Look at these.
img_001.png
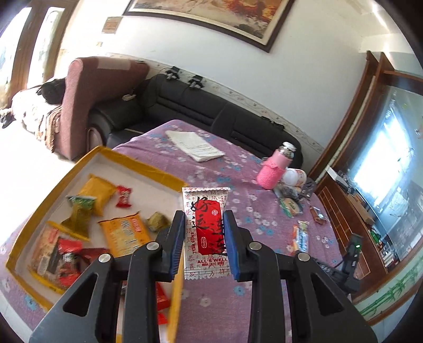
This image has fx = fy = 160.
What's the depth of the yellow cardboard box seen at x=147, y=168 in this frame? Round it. 13in
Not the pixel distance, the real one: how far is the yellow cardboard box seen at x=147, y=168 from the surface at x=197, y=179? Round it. 6in
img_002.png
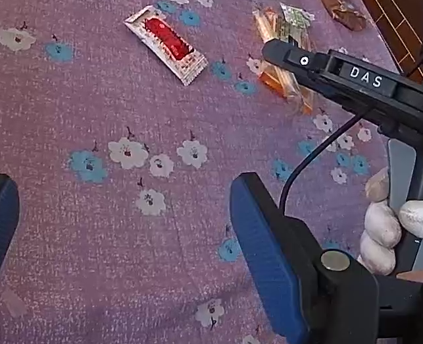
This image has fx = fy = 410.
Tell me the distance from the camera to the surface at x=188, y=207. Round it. 10in
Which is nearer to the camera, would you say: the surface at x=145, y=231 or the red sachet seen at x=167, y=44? The surface at x=145, y=231
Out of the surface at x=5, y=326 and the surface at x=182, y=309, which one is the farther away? The surface at x=182, y=309
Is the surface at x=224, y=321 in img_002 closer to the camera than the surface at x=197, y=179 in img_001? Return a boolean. True
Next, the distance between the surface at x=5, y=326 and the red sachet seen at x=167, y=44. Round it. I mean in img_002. 9in
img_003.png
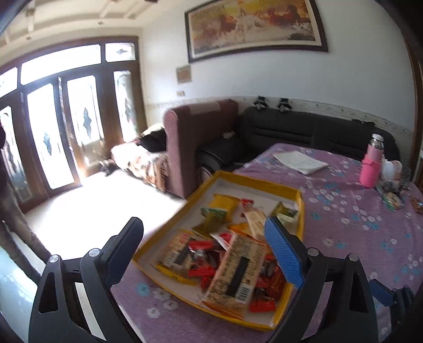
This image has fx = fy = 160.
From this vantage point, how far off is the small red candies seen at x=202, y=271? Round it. 8in
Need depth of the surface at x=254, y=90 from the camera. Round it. 66in
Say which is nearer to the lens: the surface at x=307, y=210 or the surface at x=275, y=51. The surface at x=307, y=210
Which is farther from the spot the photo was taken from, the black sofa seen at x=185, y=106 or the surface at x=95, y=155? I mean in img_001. The black sofa seen at x=185, y=106
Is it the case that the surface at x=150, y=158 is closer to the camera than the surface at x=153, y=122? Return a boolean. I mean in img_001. True
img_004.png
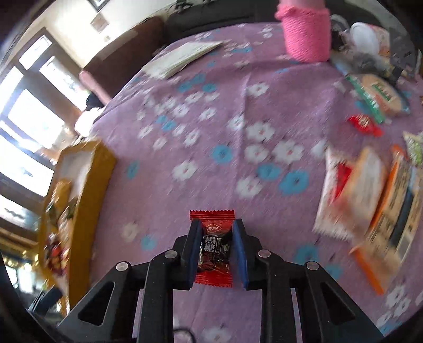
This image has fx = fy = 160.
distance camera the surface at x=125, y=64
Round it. 36in
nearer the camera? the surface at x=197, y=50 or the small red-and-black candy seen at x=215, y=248 The small red-and-black candy seen at x=215, y=248
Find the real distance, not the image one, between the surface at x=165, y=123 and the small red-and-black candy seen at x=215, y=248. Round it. 7in
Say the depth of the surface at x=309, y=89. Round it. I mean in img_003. 50in
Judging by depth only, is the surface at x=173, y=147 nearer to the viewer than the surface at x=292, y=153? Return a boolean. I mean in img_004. False
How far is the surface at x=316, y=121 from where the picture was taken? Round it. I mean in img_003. 48in
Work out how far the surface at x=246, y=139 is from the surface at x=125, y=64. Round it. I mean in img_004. 55in
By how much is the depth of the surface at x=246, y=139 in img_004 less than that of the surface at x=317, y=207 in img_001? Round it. 19in
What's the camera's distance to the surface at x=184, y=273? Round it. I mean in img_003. 8in
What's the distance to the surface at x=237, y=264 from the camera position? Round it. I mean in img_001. 3in
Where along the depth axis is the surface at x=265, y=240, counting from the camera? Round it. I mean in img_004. 5in
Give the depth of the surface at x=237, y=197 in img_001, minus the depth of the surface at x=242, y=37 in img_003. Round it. -38in
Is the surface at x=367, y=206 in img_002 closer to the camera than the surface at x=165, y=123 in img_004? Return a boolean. False
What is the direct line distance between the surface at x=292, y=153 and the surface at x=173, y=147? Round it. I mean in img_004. 5in
